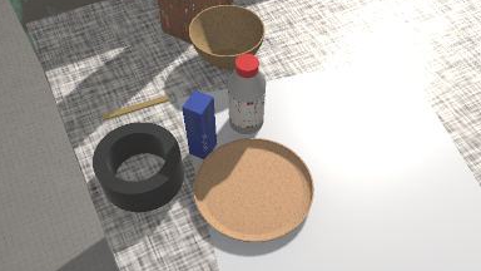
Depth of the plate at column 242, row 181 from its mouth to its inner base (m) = 0.009
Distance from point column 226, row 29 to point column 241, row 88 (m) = 0.201
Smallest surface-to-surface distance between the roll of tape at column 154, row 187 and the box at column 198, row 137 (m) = 0.016
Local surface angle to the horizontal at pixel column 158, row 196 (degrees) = 90
